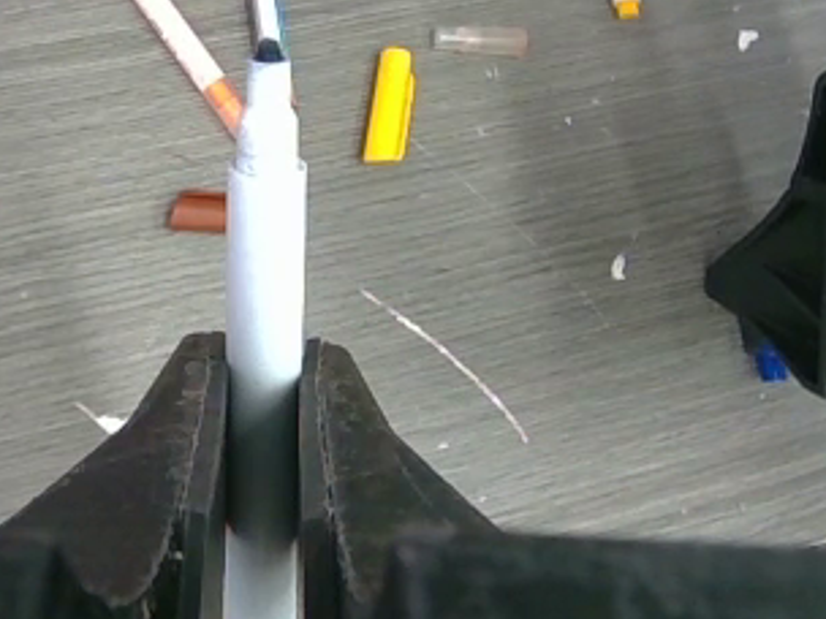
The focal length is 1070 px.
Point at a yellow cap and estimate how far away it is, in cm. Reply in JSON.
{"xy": [392, 107], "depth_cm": 37.2}
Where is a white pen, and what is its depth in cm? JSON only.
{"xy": [264, 248], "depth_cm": 12.1}
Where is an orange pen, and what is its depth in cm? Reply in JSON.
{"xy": [145, 4], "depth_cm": 36.6}
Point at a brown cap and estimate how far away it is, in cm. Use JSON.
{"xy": [196, 213], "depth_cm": 35.6}
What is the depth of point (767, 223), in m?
0.338
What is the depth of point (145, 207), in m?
0.363
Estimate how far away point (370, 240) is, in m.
0.375
